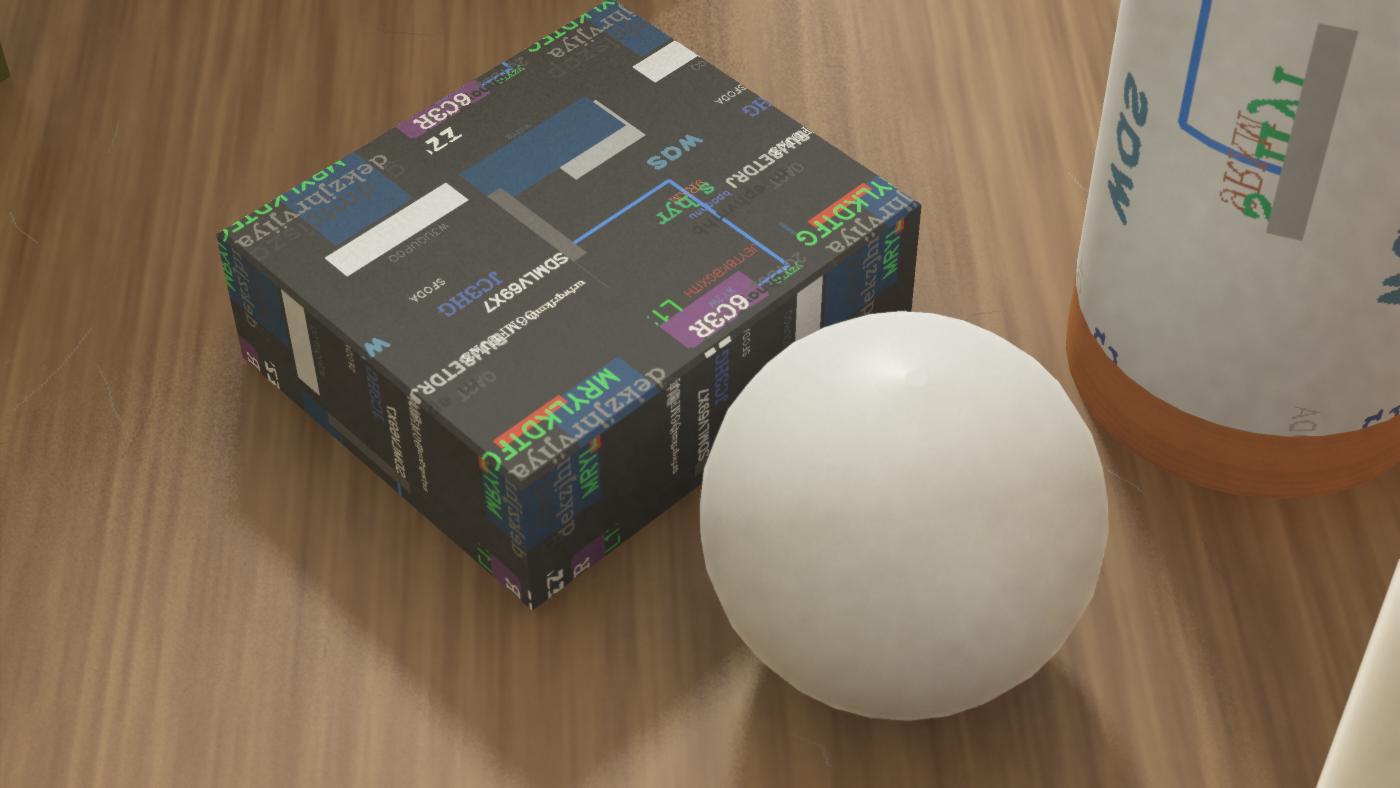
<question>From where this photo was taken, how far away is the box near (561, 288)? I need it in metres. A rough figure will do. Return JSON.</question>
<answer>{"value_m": 0.35}</answer>
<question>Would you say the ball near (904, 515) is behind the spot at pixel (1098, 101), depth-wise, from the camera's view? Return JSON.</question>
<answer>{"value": false}</answer>
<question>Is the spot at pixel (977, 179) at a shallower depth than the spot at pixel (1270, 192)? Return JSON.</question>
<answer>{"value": false}</answer>
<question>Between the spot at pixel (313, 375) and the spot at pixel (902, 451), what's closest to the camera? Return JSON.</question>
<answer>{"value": "spot at pixel (902, 451)"}</answer>
